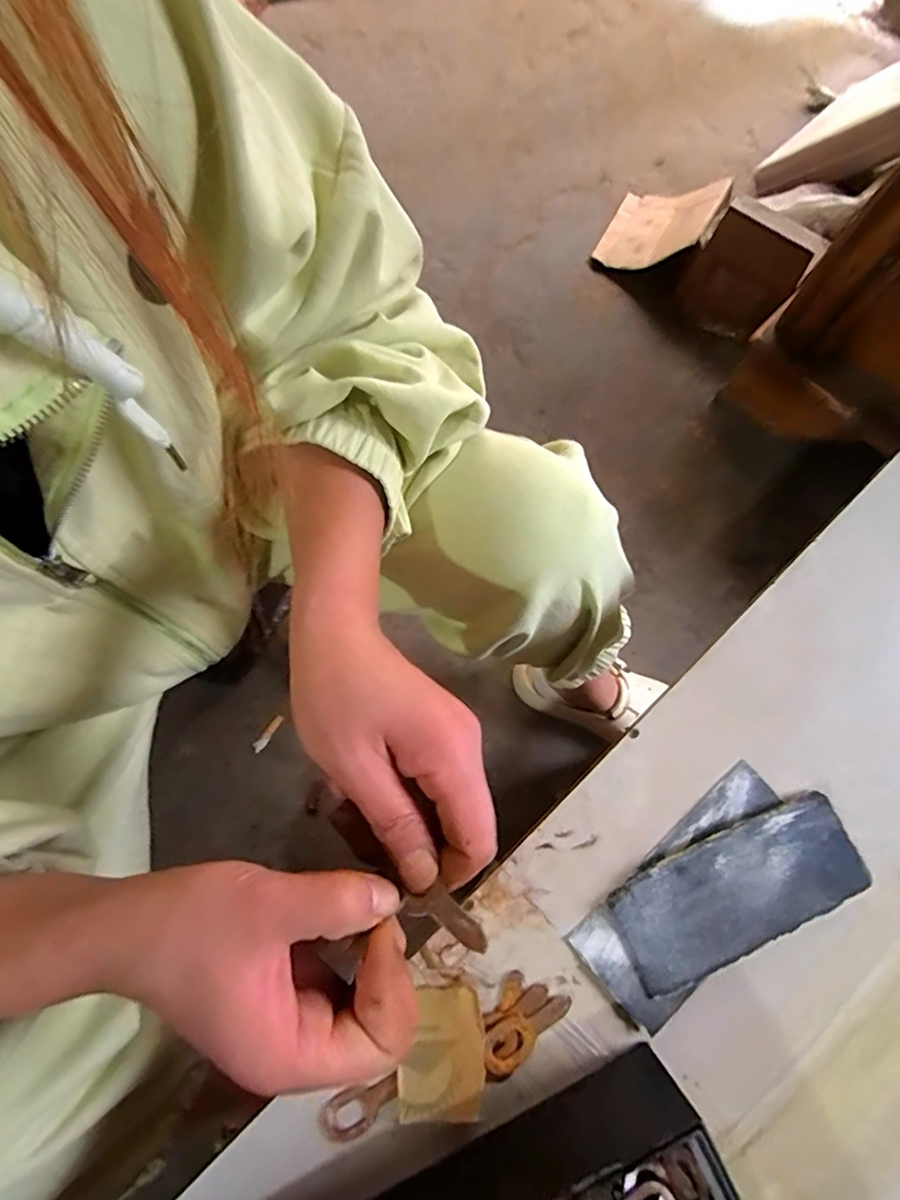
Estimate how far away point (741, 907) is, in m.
0.295
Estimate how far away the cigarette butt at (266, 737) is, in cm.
75.1
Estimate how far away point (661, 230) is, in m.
0.927
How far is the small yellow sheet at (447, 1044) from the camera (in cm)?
27.8
